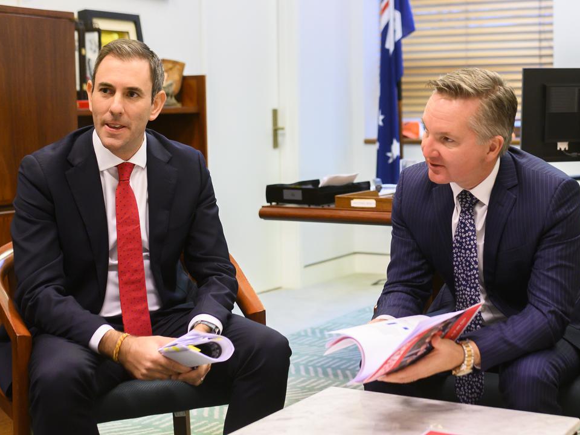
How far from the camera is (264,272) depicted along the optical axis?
5.75 m

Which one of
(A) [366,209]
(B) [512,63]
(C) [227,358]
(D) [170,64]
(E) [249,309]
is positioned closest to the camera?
(C) [227,358]

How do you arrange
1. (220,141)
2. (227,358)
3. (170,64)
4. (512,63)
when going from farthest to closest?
(512,63) → (220,141) → (170,64) → (227,358)

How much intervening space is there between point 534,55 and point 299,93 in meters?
1.77

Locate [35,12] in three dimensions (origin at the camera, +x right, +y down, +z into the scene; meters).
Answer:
(-0.92, -0.74, 3.09)

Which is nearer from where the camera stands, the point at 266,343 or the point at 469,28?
the point at 266,343

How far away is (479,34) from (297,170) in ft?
5.79

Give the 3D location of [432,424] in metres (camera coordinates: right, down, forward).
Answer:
(0.28, 0.41, 1.66)

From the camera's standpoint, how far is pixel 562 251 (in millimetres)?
2005

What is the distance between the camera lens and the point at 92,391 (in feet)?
6.66

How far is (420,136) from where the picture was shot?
6.36 metres

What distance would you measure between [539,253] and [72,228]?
3.90ft

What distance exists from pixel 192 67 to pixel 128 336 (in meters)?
3.14

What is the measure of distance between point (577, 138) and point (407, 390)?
73.7 inches

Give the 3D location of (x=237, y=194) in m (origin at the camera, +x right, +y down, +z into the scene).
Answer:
(-0.33, -0.15, 5.38)

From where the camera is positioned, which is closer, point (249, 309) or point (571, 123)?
point (249, 309)

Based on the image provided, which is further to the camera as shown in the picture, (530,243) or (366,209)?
(366,209)

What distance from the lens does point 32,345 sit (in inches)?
85.3

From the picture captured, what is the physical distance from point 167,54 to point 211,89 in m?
0.42

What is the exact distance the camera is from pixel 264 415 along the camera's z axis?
218 cm

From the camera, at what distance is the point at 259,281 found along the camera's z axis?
5.69 meters

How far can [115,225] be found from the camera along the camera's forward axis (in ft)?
7.53

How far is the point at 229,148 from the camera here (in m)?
5.29
